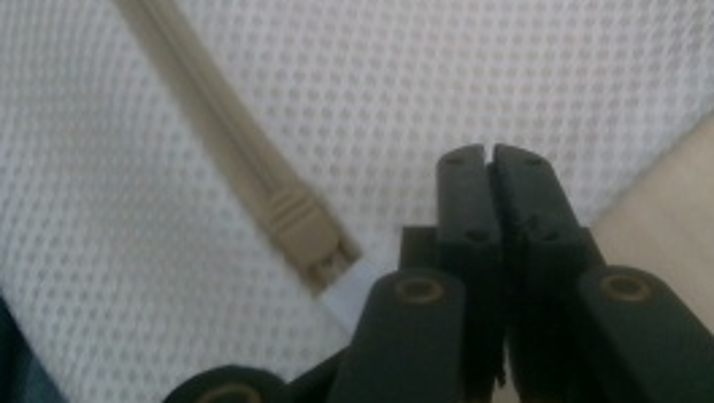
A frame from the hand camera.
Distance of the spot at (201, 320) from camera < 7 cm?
No
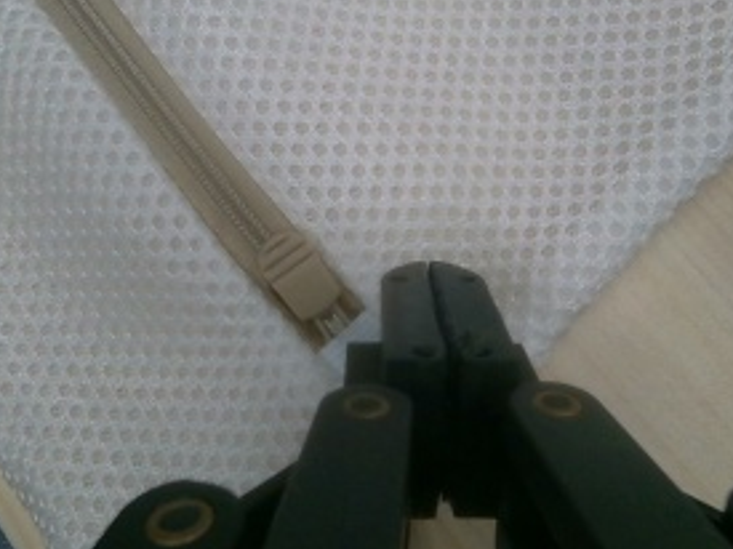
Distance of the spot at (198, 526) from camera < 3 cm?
No
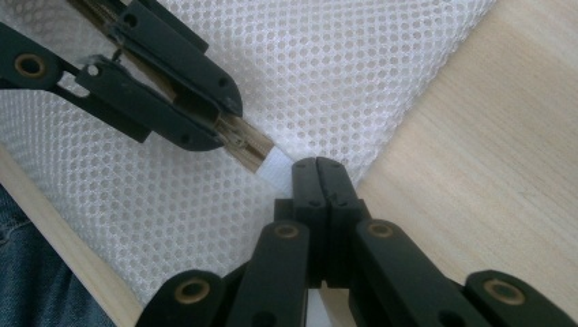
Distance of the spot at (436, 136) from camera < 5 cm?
No
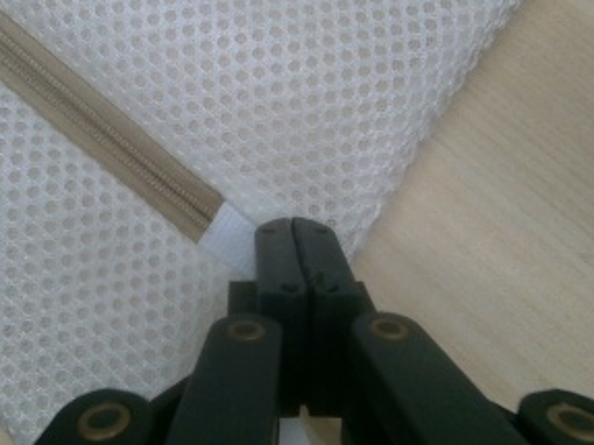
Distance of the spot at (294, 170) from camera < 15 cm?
Yes
